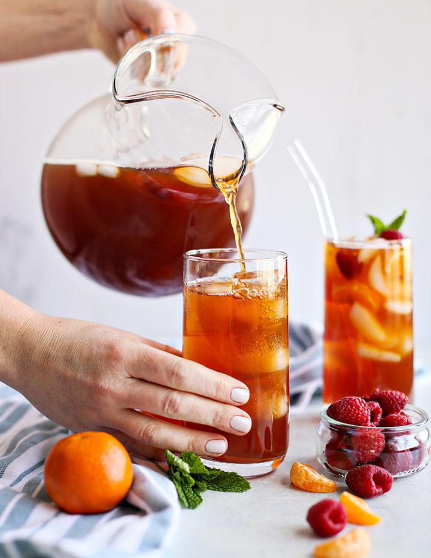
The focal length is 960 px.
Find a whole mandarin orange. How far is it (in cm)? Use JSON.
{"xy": [88, 473], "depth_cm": 58.9}
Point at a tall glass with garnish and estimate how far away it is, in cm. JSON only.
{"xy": [368, 314], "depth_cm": 75.6}
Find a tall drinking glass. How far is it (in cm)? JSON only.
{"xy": [243, 343], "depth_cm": 63.7}
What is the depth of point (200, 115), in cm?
67.7
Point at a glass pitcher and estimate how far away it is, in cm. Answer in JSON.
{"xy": [158, 162], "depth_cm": 69.7}
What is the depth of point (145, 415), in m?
0.643
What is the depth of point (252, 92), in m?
0.722
